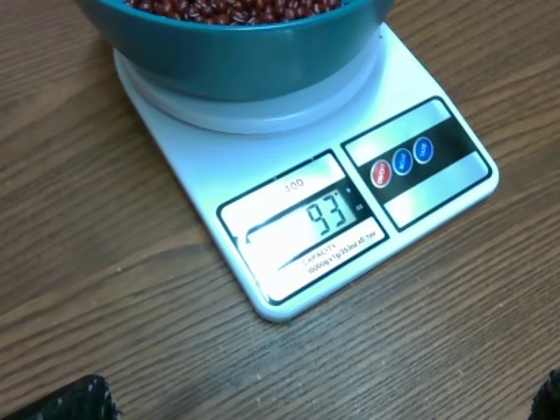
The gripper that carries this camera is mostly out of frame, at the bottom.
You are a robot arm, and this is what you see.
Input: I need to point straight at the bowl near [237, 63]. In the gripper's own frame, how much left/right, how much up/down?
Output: Move the gripper 3.5 cm left and 6.1 cm up.
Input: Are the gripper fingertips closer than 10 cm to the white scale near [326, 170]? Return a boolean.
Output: False
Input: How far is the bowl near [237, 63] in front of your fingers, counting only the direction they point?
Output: Estimated 10.7 cm.
